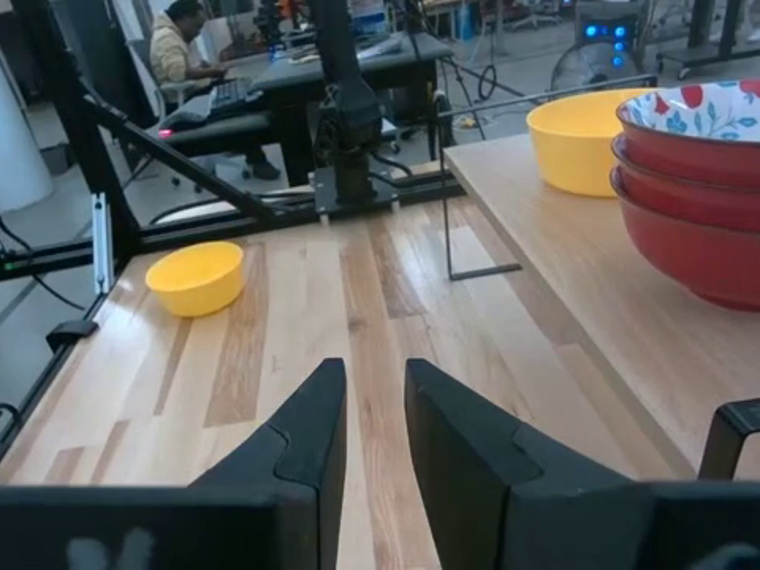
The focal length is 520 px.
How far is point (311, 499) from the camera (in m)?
0.055
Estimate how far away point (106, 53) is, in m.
3.374
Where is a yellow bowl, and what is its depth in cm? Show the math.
Location: (198, 287)
Opposite edges: (146, 279), (243, 279)
Span in the image = 243 − 146 = 97 px
Physical span ≈ 11.7 cm
Depth = focal length × physical span / span in the image = 520 × 11.7 / 97 = 62.7 cm
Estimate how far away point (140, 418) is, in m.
0.467
